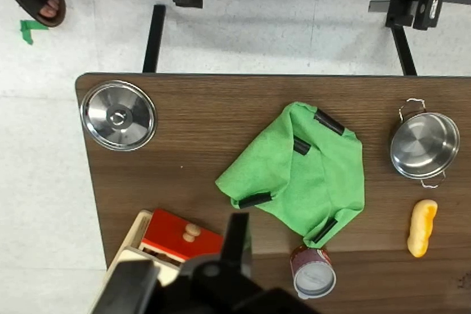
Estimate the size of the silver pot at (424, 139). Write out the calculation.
Actual size ≈ 10.1 cm
Opposite edges: (407, 177), (436, 113)
Size in the image = √((436 − 407)² + (177 − 113)²) = 70 px
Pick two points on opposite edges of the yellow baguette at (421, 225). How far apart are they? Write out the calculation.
Actual size ≈ 9.9 cm
Opposite edges: (414, 256), (427, 199)
Size in the image = √((427 − 414)² + (256 − 199)²) = 58 px
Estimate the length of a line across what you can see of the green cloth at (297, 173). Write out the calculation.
Actual size ≈ 19.5 cm
Opposite edges: (257, 136), (349, 221)
Size in the image = √((349 − 257)² + (221 − 136)²) = 125 px
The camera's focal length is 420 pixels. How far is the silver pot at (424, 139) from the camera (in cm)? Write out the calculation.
Depth = focal length × actual size ÷ size in the image = 420 × 10.1 ÷ 70 = 60.6 cm
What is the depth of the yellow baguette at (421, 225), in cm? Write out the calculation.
Depth = focal length × actual size ÷ size in the image = 420 × 9.9 ÷ 58 = 71.7 cm
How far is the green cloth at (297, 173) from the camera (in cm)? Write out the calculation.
Depth = focal length × actual size ÷ size in the image = 420 × 19.5 ÷ 125 = 65.5 cm
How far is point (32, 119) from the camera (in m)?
1.313
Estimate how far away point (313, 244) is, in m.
0.652
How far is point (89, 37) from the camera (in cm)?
122.5
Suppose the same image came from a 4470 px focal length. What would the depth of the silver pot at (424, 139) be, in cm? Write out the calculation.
Depth = focal length × actual size ÷ size in the image = 4470 × 10.1 ÷ 70 = 645.0 cm
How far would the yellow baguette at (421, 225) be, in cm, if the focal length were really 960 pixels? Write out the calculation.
Depth = focal length × actual size ÷ size in the image = 960 × 9.9 ÷ 58 = 163.9 cm
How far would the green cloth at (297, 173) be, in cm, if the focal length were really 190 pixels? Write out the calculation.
Depth = focal length × actual size ÷ size in the image = 190 × 19.5 ÷ 125 = 29.6 cm
